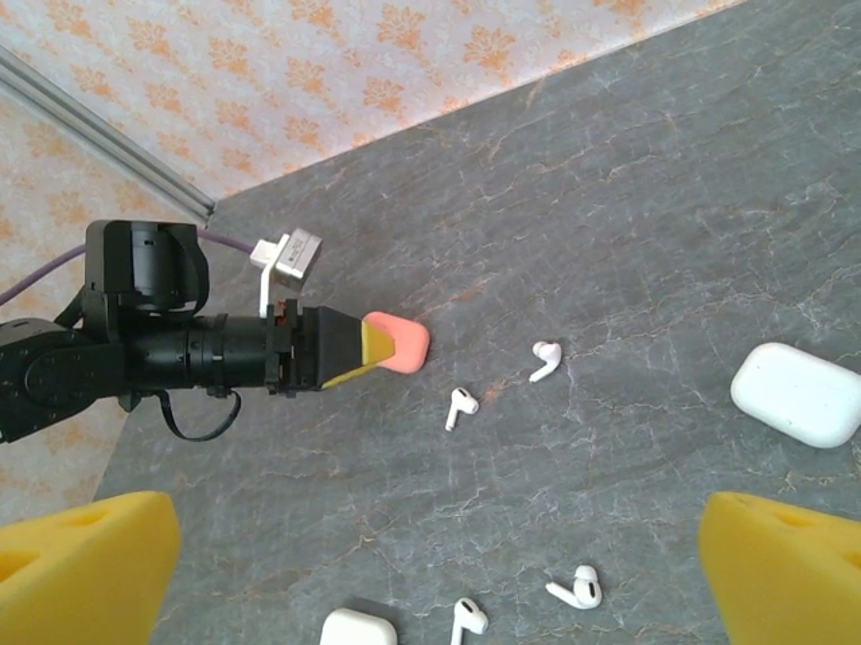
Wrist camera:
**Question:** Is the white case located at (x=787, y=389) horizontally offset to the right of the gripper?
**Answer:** yes

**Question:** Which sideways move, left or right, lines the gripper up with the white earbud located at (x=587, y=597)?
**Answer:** right

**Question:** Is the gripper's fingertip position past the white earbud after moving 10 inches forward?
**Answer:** yes

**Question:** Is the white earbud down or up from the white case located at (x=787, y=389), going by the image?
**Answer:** down

